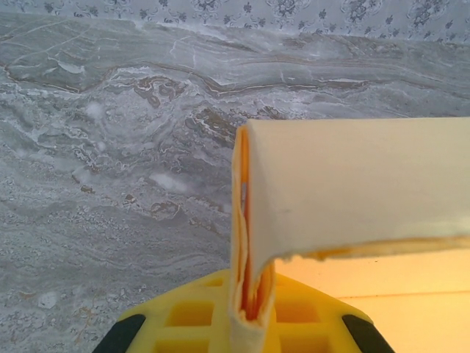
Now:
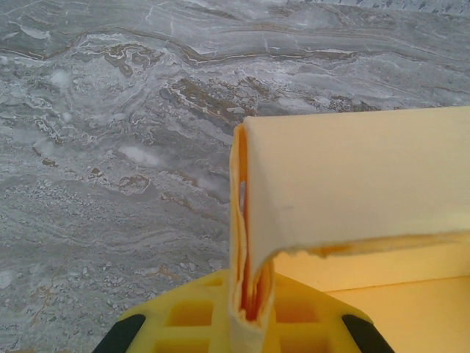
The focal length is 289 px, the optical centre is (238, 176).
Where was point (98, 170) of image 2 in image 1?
[131, 196]
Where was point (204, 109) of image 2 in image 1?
[227, 137]
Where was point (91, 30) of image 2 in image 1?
[121, 64]
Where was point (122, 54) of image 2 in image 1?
[149, 86]
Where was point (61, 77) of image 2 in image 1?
[95, 109]
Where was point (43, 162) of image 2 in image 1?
[82, 189]
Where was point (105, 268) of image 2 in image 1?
[140, 289]
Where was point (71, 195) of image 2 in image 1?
[108, 220]
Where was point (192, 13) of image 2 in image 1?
[212, 46]
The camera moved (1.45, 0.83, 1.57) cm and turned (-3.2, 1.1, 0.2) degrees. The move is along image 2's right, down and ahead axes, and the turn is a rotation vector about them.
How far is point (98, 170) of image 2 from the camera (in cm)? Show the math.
In image 1: (131, 196)
Lens distortion: small
Corrected for the turn = (131, 196) rotated by (3.2, -1.1, -0.2) degrees = (125, 180)
Disparity in x = 125 - 98 = 27 px
Pixels from centre = 125 - 238 = -113 px
Depth = (focal length * move right - pixels from centre * move ahead) / disparity = (289 * 1.45 - (-113) * 1.57) / 27 = (419.05 - (-177.41)) / 27 = 596.46 / 27 = 22.1 cm
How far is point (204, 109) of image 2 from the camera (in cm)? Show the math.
In image 1: (227, 137)
Lens distortion: small
Corrected for the turn = (227, 137) rotated by (3.2, -1.1, -0.2) degrees = (221, 120)
Disparity in x = 221 - 204 = 17 px
Pixels from centre = 221 - 238 = -17 px
Depth = (focal length * move right - pixels from centre * move ahead) / disparity = (289 * 1.45 - (-17) * 1.57) / 17 = (419.05 - (-26.69)) / 17 = 445.74 / 17 = 26.2 cm
